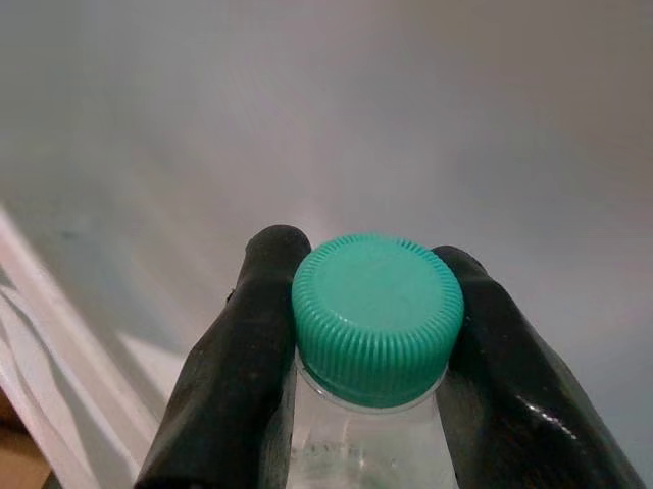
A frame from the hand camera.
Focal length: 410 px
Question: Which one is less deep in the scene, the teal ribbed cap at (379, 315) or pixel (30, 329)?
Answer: the teal ribbed cap at (379, 315)

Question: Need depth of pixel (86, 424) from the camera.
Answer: 22.2 cm

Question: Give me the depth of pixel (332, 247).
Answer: 7.8 cm

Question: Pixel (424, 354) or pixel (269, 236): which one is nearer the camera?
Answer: pixel (424, 354)

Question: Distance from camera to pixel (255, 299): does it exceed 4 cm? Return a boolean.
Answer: true

